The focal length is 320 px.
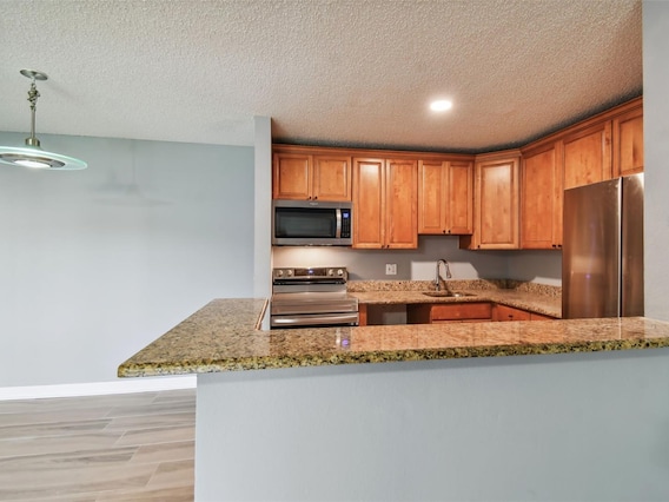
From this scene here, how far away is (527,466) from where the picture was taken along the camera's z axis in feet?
3.37

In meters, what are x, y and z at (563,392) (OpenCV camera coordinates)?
(0.74, 0.46, 1.04)

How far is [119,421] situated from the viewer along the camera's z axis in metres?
2.61

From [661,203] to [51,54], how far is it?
298 cm

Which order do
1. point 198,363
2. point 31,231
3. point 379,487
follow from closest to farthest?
point 198,363
point 379,487
point 31,231

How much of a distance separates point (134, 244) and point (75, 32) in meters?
2.05

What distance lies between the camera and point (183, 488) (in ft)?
6.10

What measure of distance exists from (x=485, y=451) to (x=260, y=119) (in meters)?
2.52

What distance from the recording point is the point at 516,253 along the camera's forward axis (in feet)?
11.8

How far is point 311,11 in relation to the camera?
142 cm

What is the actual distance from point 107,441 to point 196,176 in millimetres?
2356

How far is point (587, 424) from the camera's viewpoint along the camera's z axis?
105cm

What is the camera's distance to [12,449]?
7.35 ft

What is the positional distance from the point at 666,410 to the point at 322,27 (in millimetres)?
2040

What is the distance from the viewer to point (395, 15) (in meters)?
1.44

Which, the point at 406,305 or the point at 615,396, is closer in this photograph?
the point at 615,396

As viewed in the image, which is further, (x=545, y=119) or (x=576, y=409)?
(x=545, y=119)

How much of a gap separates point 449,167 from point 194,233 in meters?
2.70

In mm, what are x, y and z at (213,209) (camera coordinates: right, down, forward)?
(-1251, -434, 3363)

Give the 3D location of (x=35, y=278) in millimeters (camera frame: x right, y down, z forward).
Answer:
(-2779, 257, 3040)

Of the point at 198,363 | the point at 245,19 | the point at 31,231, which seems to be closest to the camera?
the point at 198,363

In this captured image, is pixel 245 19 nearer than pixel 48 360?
Yes

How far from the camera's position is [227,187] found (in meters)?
3.38
